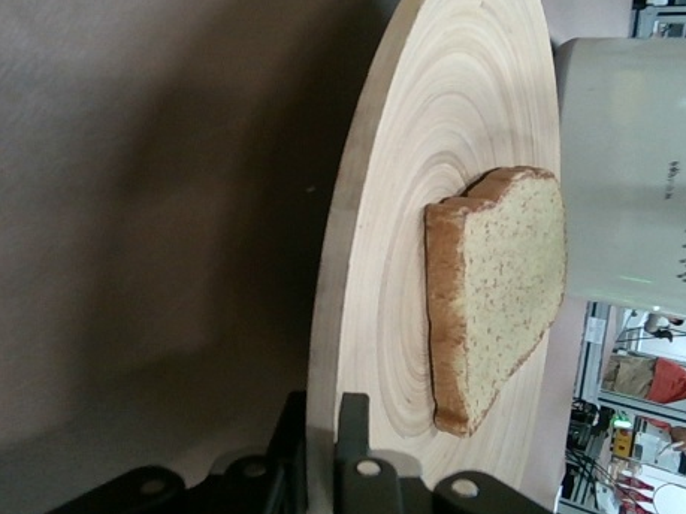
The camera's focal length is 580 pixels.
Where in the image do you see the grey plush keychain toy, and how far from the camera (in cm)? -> There isn't a grey plush keychain toy in this view.
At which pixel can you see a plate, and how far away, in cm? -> x=417, y=163, 22.0 cm
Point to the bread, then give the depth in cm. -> x=501, y=293, 27.3 cm
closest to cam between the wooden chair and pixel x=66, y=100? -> I can't see the wooden chair here.
